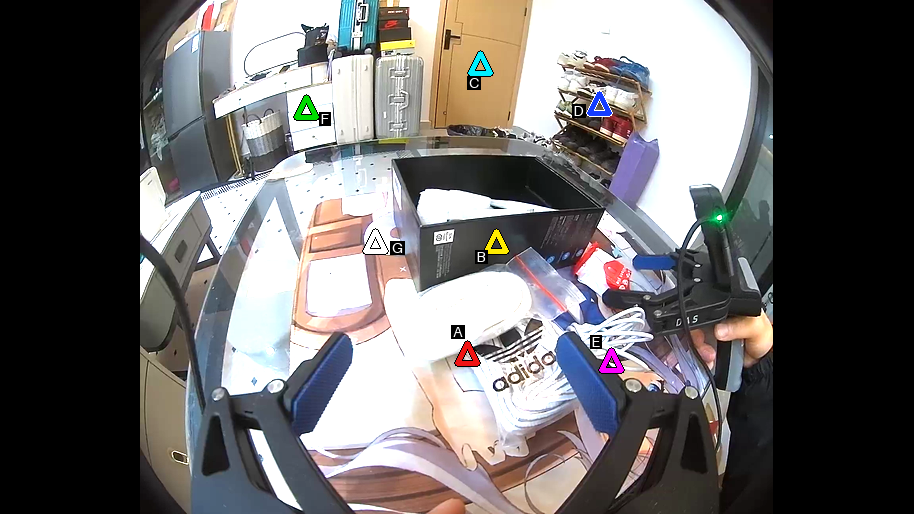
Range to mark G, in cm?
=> Mark G sits about 23.8 centimetres away.
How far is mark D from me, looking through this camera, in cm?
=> That's 108.9 centimetres.
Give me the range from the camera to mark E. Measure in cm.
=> Mark E sits about 16.2 centimetres away.
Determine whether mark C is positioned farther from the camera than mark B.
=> Yes
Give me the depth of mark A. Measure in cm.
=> About 13.5 centimetres from the camera.
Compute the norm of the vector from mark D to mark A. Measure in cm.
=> That's roughly 169.1 centimetres.
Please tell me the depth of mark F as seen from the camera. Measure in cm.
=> About 122.1 centimetres.
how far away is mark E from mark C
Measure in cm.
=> Approximately 257.3 centimetres.
